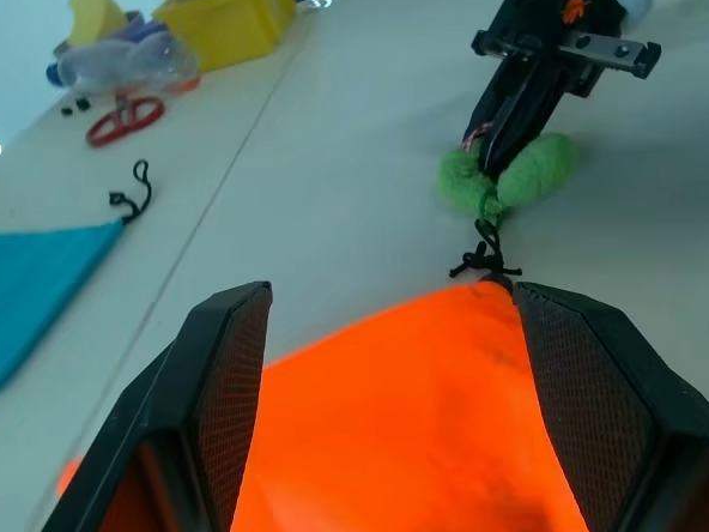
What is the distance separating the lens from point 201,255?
32.2cm

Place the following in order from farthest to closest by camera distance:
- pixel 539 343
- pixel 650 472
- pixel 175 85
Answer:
1. pixel 175 85
2. pixel 539 343
3. pixel 650 472

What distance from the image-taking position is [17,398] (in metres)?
0.280

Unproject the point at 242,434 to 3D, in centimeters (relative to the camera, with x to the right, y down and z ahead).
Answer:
(-1.9, 2.8, 8.0)

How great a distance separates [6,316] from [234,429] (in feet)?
1.116

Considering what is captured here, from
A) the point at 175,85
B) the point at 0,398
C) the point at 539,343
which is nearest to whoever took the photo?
the point at 539,343

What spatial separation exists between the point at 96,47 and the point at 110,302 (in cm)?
45.8

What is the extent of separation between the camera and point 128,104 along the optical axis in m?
0.581

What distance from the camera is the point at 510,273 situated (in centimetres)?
22.4

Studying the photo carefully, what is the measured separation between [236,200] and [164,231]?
60mm

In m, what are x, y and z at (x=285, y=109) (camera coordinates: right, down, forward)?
(-0.064, -0.146, 0.441)

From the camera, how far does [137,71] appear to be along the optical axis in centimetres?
57.5

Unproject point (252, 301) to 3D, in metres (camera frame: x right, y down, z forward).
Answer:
(-0.019, 0.007, 0.089)

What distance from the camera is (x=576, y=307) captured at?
3.19 inches

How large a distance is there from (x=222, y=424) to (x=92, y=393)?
0.237 m

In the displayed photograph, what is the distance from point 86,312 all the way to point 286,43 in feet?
1.354

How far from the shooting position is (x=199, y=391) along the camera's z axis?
0.064m

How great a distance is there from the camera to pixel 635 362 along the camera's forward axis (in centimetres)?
6.8

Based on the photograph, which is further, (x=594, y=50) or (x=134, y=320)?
(x=134, y=320)

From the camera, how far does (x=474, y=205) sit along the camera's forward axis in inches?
9.75

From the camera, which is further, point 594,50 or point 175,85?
point 175,85

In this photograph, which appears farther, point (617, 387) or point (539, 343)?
point (539, 343)
